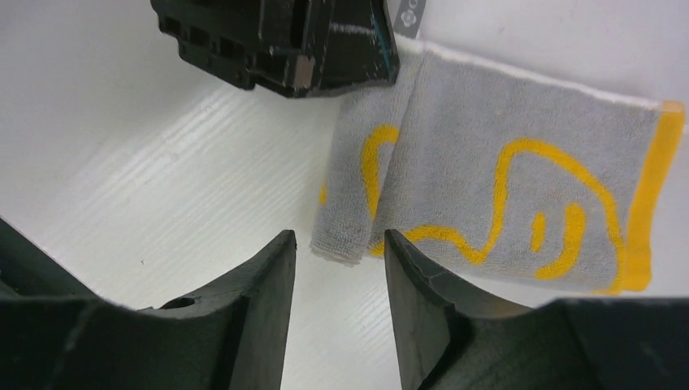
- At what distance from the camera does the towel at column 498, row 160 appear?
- 20.9 cm.
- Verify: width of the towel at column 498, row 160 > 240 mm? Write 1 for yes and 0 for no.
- 0
